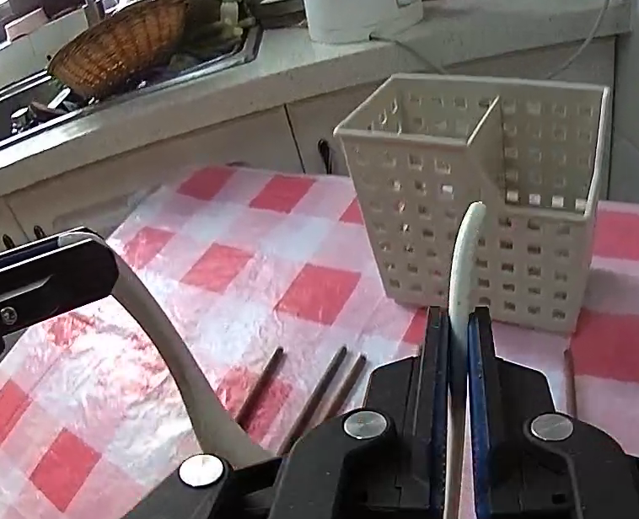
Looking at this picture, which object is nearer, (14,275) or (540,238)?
(14,275)

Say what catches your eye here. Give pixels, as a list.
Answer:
- holder [495, 180]

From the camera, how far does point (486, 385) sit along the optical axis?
90 millimetres

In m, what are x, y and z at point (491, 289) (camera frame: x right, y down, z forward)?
(0.109, 0.020, 0.321)

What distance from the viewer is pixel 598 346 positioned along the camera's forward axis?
30.2 cm

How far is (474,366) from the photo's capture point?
0.324ft

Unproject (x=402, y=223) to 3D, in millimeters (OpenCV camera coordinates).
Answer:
(52, -22, 321)

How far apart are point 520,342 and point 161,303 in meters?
0.31

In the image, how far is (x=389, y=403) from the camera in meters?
0.09

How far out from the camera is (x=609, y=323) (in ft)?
1.02

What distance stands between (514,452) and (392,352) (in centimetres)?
27.8

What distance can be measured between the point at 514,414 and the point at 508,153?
0.922 ft

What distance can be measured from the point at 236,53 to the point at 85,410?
48.7 centimetres

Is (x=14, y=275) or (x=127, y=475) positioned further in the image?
(x=127, y=475)

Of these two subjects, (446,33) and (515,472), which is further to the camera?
(446,33)

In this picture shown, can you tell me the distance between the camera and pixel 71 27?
3.455 ft

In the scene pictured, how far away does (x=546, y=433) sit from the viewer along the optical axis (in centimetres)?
7.5

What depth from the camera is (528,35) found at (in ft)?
1.77
